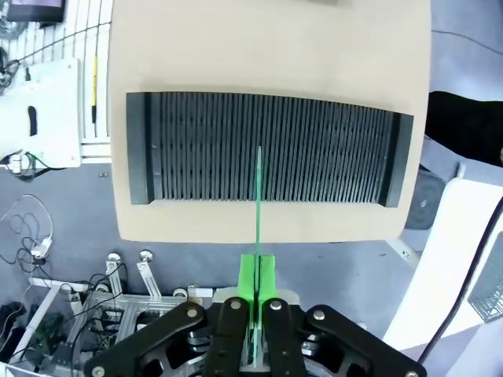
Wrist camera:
Planning a pinch grasp: is the rack narrower than the 40 centimetres finger gap? True or false? Answer: true
